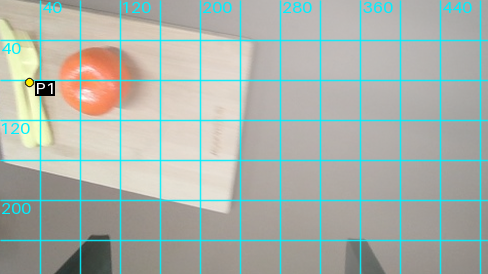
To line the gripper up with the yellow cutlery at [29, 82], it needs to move 27.3 cm to the left.
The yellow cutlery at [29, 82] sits 49.7 cm from the camera.
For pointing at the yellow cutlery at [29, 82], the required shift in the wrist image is up.
